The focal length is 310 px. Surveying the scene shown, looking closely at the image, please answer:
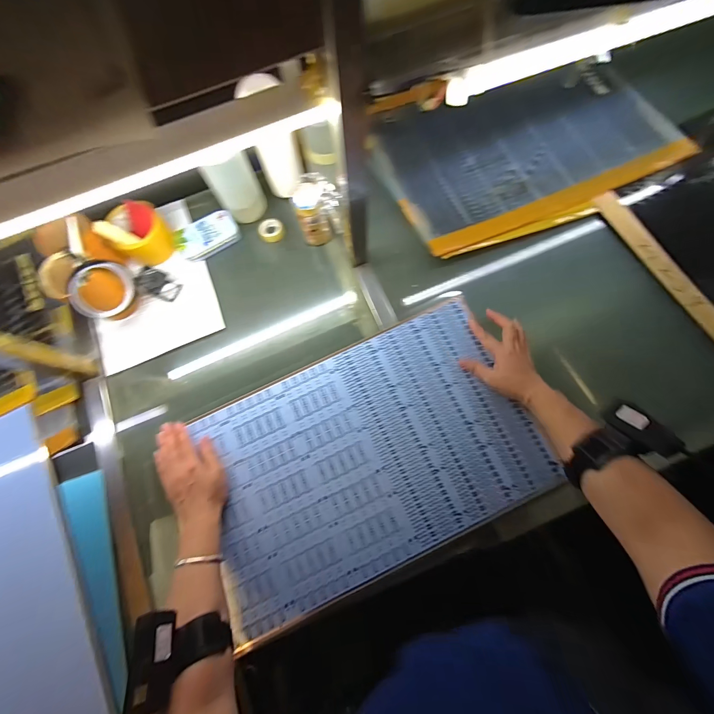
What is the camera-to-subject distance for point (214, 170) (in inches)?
19.29

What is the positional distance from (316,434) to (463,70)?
48.1 centimetres

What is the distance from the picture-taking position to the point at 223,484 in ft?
1.539

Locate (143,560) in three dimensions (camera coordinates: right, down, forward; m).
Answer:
(-0.326, 0.311, 0.468)

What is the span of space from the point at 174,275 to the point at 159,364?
16.9 centimetres

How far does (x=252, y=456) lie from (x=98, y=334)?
1.209 ft

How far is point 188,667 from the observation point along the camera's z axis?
301mm

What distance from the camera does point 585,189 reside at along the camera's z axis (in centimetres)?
59.4

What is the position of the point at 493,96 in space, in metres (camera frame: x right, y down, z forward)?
(0.271, -0.518, 0.608)

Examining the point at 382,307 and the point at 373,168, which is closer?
the point at 382,307

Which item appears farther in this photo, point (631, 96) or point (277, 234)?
point (631, 96)

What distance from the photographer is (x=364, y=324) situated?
54.4cm

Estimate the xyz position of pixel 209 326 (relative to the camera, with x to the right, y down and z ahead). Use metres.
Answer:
(-0.263, -0.054, 0.547)

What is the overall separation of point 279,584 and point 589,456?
44.9 centimetres

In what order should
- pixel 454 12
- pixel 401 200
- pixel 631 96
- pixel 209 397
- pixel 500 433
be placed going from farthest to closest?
pixel 631 96, pixel 401 200, pixel 209 397, pixel 500 433, pixel 454 12

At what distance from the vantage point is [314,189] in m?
0.477

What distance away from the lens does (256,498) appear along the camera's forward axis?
475 millimetres

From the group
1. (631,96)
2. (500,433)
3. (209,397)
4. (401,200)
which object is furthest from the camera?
(631,96)

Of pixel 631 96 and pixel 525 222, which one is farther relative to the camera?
pixel 631 96

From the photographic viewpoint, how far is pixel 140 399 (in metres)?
0.558

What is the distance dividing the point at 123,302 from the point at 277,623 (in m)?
0.558

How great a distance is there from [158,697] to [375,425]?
14.12 inches

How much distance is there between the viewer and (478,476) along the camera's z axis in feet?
1.531
